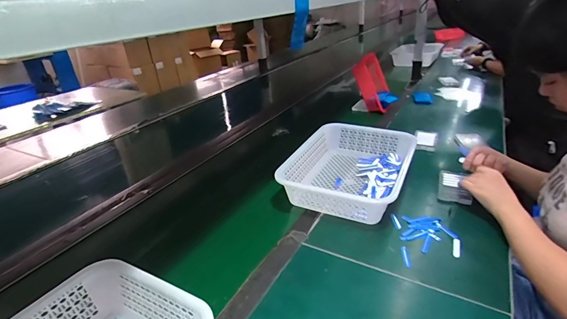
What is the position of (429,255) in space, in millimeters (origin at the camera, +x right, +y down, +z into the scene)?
(268, 177, 594)

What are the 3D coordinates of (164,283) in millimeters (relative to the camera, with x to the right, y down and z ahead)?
(-172, 179, 467)

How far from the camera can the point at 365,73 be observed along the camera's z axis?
125.6cm

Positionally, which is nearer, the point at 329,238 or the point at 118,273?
the point at 118,273

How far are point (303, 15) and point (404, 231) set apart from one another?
458 millimetres

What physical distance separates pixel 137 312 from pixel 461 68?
7.301 ft

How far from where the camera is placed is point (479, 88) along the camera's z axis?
1636 millimetres

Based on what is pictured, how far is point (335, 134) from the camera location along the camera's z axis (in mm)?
968

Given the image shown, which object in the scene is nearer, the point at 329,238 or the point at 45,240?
the point at 329,238

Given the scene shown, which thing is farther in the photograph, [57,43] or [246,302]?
[246,302]

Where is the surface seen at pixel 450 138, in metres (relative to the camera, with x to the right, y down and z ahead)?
(0.546, -0.069, 1.058)

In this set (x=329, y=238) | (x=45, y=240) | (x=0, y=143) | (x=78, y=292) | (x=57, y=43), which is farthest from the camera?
(x=0, y=143)

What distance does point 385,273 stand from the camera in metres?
0.562

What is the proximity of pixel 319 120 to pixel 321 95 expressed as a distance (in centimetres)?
16.8

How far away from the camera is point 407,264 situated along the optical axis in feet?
1.889

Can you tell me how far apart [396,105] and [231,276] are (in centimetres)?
92.4

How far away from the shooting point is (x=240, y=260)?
746 millimetres

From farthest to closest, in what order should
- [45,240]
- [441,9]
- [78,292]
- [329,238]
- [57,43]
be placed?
[441,9]
[45,240]
[329,238]
[78,292]
[57,43]

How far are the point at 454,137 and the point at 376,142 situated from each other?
0.305 meters

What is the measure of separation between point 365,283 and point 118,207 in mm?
612

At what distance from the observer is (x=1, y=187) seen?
3.207 feet

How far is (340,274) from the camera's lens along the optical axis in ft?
1.851

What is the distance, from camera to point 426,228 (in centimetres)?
65.9
